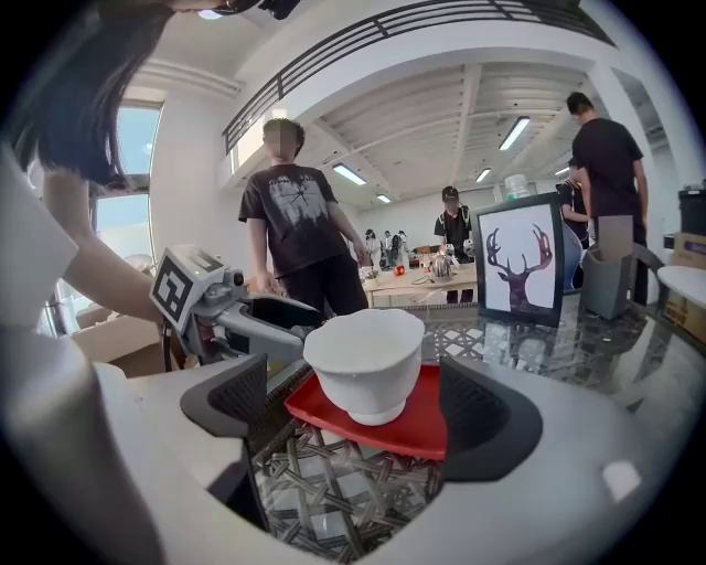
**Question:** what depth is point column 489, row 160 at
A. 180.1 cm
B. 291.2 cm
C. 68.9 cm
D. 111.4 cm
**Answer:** B. 291.2 cm

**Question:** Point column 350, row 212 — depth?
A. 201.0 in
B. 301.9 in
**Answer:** A. 201.0 in

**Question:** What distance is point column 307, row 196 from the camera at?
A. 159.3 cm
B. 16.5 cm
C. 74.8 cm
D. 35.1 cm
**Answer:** C. 74.8 cm

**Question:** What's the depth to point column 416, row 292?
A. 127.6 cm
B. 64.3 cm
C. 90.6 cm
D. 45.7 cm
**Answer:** A. 127.6 cm

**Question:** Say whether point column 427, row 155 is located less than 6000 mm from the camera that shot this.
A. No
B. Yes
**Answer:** B. Yes

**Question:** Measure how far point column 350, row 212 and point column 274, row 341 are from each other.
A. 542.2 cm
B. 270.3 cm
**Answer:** A. 542.2 cm

